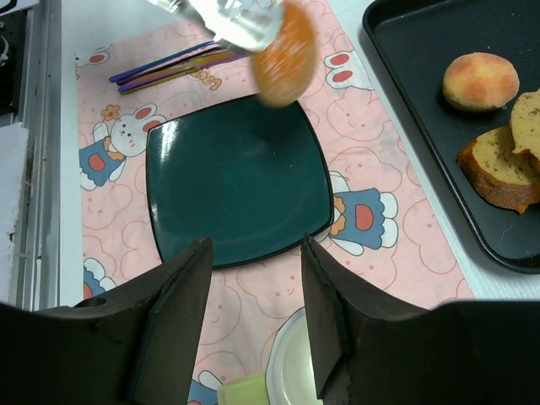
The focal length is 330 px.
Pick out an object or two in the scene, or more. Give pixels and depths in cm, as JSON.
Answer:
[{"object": "plate", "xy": [236, 177], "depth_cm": 34.5}]

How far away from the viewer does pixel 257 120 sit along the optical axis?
0.36 metres

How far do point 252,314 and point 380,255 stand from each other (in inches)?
5.12

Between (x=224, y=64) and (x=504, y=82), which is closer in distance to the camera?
(x=504, y=82)

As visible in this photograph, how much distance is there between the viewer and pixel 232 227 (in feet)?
1.06

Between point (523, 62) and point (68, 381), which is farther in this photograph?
point (523, 62)

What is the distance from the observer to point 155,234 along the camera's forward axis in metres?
0.33

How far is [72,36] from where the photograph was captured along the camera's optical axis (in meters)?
0.49

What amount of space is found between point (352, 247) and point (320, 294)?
225mm

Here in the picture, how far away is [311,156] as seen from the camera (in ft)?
1.10

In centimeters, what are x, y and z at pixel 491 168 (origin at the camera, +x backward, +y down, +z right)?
(-29.3, -3.5, 19.8)

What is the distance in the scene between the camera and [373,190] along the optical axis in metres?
0.33

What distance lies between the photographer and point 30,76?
478 mm

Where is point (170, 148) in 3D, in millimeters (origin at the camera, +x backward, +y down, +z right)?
(-363, -65, -109)

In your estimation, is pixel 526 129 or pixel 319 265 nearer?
pixel 319 265

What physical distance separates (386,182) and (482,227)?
0.305 feet

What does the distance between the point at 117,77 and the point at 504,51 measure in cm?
47.3

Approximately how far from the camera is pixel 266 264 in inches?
12.53
